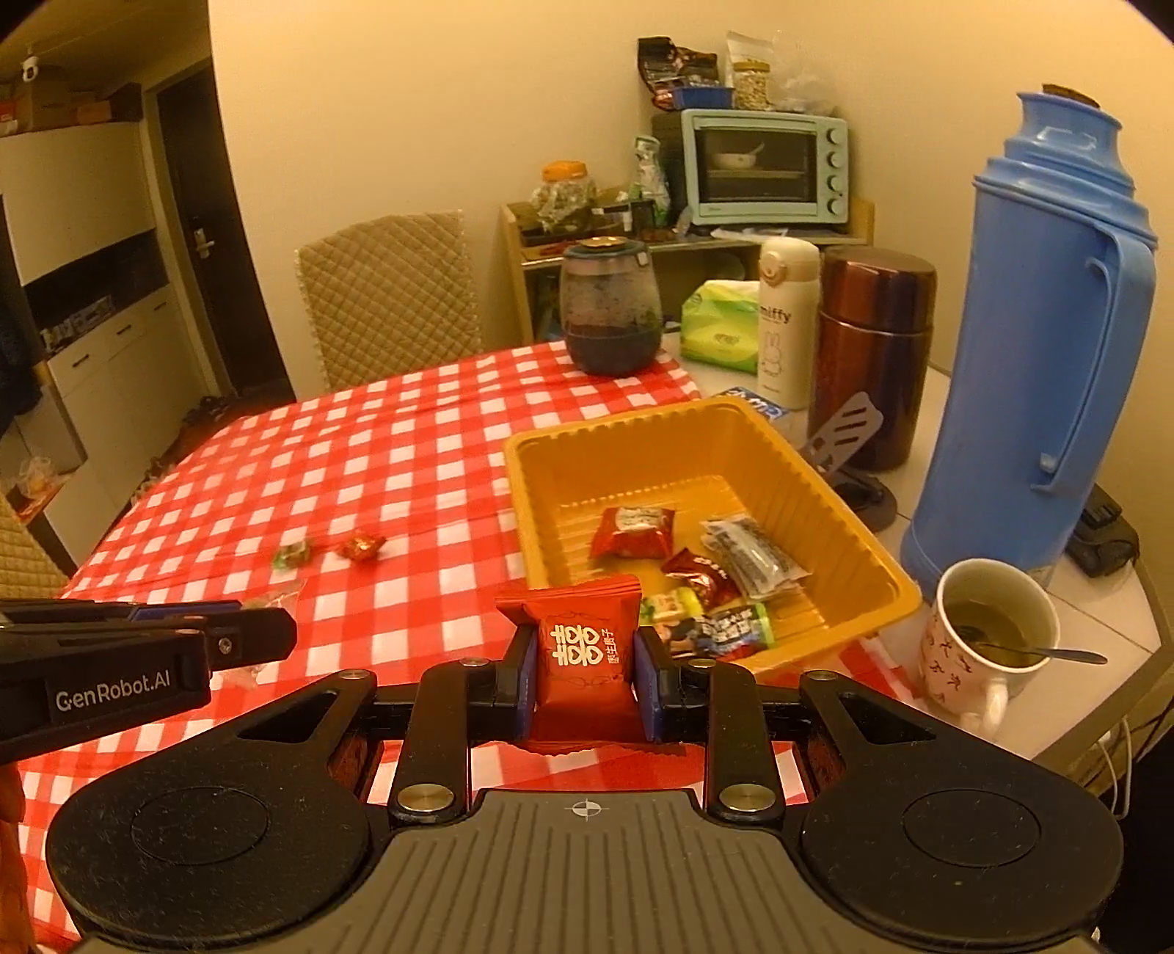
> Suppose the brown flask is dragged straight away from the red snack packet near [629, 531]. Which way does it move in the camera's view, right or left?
Right.
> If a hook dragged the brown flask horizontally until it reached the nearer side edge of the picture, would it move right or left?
Right.
